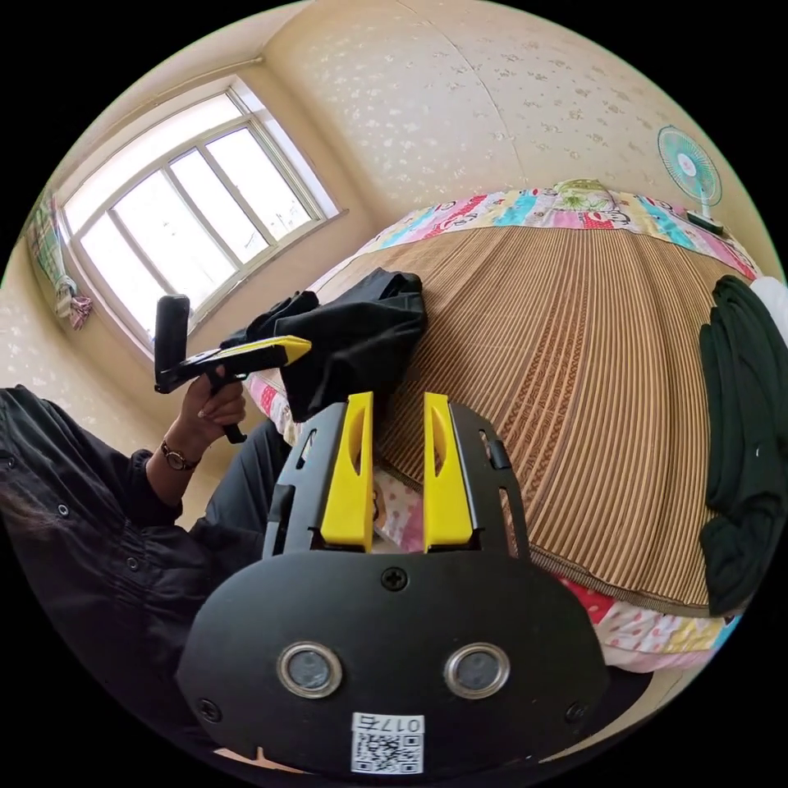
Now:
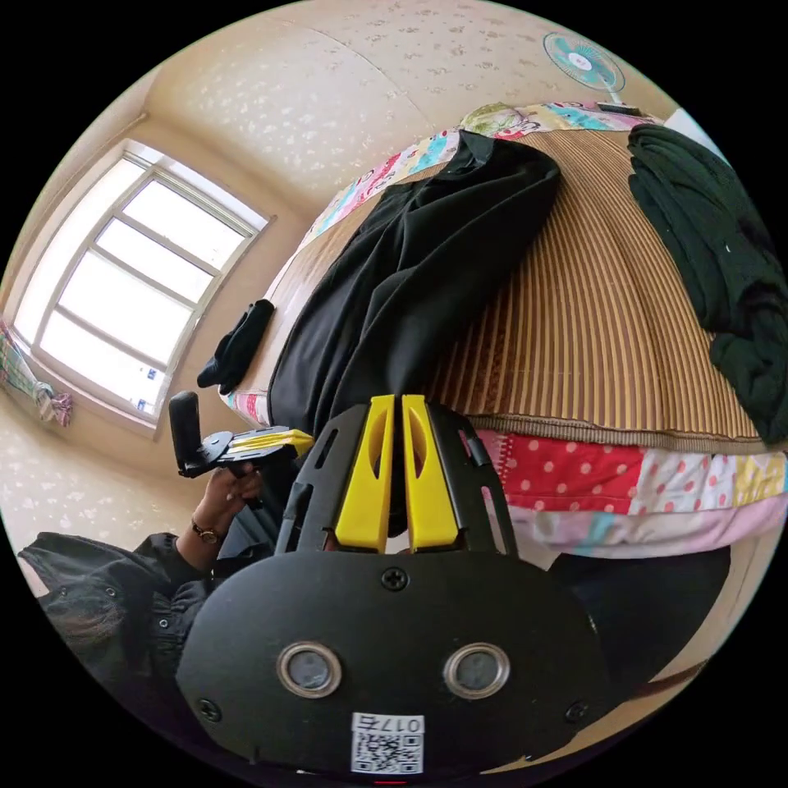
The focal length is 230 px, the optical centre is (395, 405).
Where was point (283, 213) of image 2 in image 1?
[356, 211]
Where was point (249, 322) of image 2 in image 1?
[291, 309]
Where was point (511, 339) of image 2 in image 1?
[550, 468]
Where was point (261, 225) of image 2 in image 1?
[331, 213]
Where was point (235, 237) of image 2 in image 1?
[303, 215]
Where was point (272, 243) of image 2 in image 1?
[335, 235]
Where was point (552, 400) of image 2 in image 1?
[563, 539]
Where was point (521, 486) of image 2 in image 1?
hidden
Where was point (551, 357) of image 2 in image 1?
[577, 500]
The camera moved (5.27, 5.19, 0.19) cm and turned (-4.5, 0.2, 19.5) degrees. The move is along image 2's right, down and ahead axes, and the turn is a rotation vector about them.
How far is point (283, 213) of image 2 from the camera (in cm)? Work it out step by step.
Same point in image 1: (356, 211)
Lens distortion: too large to triangulate
Depth by eye ≈ 139.8 cm
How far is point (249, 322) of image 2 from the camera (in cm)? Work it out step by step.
Same point in image 1: (291, 309)
Lens distortion: too large to triangulate
Depth by eye ≈ 73.0 cm
